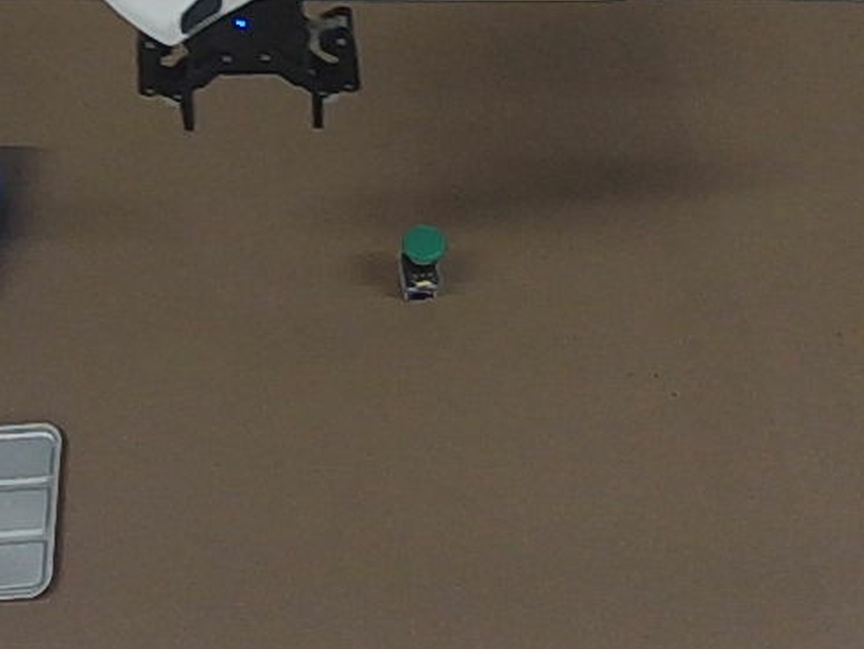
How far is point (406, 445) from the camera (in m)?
0.93
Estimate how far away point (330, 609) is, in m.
0.85
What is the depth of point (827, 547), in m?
0.88
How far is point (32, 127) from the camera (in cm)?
112.3
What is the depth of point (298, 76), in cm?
72.9
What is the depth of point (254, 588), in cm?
85.7
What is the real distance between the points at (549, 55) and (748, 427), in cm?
46.0
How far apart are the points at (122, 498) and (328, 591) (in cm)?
18.6
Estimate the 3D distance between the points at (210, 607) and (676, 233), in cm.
55.8
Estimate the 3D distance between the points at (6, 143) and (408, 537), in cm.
56.2
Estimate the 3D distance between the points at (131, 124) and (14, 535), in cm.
43.7
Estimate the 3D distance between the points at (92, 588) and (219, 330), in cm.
24.7
